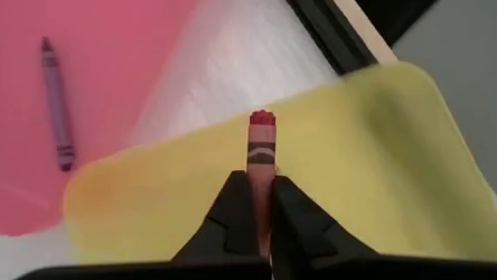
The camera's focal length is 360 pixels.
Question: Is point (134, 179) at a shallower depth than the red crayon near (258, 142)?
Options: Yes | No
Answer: No

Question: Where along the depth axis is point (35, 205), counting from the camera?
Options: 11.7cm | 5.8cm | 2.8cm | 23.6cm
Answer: 23.6cm

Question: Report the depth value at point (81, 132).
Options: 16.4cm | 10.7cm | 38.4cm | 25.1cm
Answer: 25.1cm

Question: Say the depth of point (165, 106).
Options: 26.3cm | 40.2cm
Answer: 26.3cm

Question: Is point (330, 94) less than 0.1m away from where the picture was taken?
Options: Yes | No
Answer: No

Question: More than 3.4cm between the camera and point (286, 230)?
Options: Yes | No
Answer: Yes

